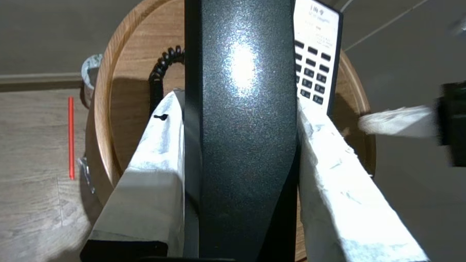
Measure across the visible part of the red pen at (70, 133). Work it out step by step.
Real size ≈ 23.6 cm
Edge pixels: (70, 96), (71, 179)
Size in the image = √((71 − 70)² + (179 − 96)²) = 83 px
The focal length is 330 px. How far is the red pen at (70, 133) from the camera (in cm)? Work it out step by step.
Distance = focal length × real size / size in the image = 330 × 23.6 / 83 = 93.8 cm
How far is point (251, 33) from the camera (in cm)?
9.6
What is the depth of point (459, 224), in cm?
79.0
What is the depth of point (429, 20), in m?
0.823
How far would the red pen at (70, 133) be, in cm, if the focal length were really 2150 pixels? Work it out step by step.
Distance = focal length × real size / size in the image = 2150 × 23.6 / 83 = 611.3 cm
